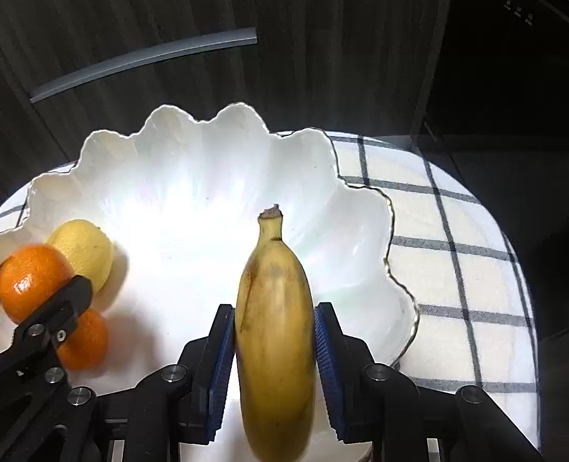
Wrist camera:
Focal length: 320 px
i need the depth for pixel (116, 302)
Report lengths in meters. Use a full sentence. Answer: Along the camera's viewing axis, pixel (116, 302) is 0.211 metres out.
For this image, determine the depth of pixel (541, 179). Report lengths in meters. Use a full sentence. Answer: The estimated depth of pixel (541, 179) from the camera is 0.366 metres.
Can you see whether pixel (345, 256) or pixel (86, 2) is farther from the camera? Use a full sentence. Answer: Looking at pixel (345, 256) and pixel (86, 2), the one further back is pixel (86, 2).
Straight-line distance, pixel (412, 416) to pixel (345, 256) in meters? Use a full sentence. Answer: From pixel (412, 416) to pixel (345, 256) it is 0.128 metres.
Is pixel (453, 269) more remote from the camera than pixel (412, 416)? Answer: Yes.
